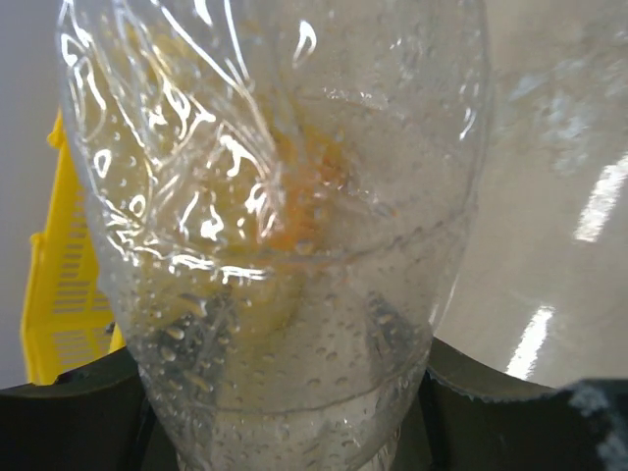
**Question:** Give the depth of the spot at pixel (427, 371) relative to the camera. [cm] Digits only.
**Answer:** 7.8

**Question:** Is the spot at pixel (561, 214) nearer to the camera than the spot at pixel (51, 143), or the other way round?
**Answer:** spot at pixel (561, 214)

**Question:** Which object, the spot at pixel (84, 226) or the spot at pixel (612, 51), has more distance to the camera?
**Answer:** spot at pixel (84, 226)

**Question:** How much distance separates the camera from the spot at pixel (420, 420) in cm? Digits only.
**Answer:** 8.0

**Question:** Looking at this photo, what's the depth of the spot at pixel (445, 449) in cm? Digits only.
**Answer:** 6.3

